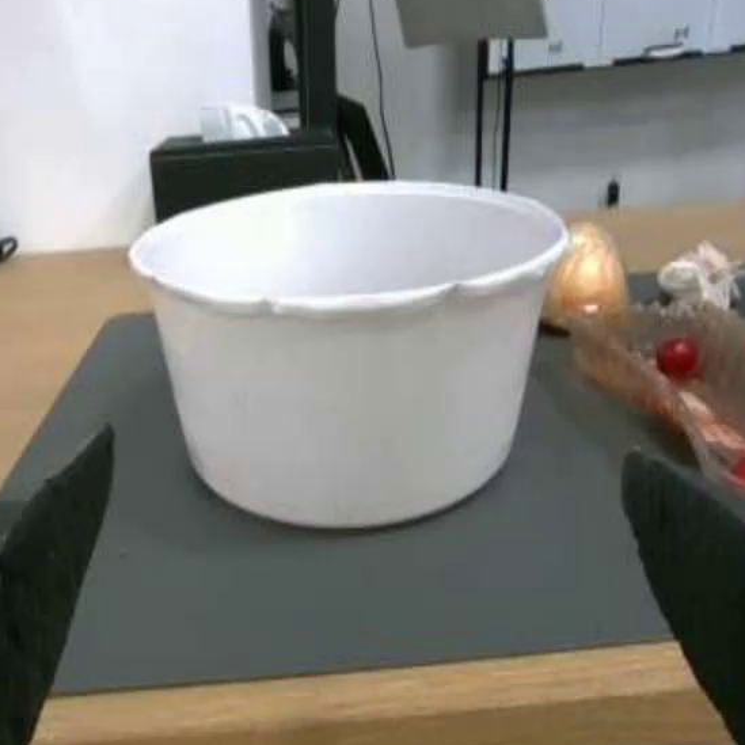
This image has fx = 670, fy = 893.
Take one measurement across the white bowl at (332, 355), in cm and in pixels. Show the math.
Physical size ~ 17.8 cm
Edge pixels: (166, 361), (533, 349)
Size in the image = sqrt((533 - 166)**2 + (361 - 349)**2) = 367 px
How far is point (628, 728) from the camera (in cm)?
25.3
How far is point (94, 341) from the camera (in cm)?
56.3
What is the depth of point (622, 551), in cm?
30.7
